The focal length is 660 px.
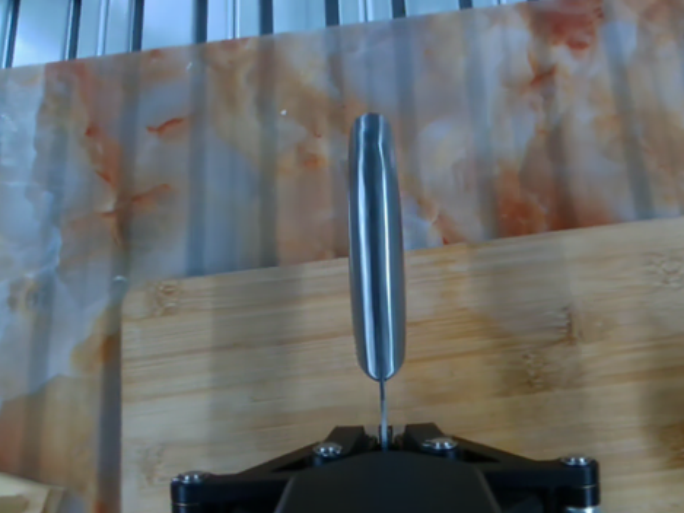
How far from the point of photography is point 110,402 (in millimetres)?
345

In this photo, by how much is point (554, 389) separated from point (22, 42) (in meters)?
0.375

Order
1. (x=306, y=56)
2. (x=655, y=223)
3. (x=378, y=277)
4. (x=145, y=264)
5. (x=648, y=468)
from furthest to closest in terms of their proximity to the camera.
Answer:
(x=306, y=56)
(x=145, y=264)
(x=655, y=223)
(x=648, y=468)
(x=378, y=277)

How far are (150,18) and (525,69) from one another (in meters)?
0.230

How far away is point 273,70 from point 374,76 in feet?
0.196

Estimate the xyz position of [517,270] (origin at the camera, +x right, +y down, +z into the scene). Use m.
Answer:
(0.087, 0.007, 0.321)

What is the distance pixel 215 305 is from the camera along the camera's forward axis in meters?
0.335

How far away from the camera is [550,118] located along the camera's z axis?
0.362m

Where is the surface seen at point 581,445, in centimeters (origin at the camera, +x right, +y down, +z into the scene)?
(10.9, 8.6, 29.2)

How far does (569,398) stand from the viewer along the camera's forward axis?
29.9cm

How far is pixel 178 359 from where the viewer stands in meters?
0.329

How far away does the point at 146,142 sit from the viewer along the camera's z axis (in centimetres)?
39.0

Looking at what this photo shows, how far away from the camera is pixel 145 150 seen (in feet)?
1.273

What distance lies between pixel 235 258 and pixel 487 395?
0.152 metres

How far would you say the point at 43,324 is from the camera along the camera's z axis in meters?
0.363

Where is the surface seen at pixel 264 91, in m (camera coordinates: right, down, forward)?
(-0.045, -0.096, 0.390)

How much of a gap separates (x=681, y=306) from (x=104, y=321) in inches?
11.51

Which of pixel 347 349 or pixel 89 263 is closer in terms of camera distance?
pixel 347 349

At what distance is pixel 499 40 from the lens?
381 millimetres

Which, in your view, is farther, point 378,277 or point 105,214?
point 105,214

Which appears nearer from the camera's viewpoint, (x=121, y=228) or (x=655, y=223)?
(x=655, y=223)

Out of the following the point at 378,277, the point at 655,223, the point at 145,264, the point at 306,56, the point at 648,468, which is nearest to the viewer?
the point at 378,277

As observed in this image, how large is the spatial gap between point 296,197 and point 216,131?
0.209 ft
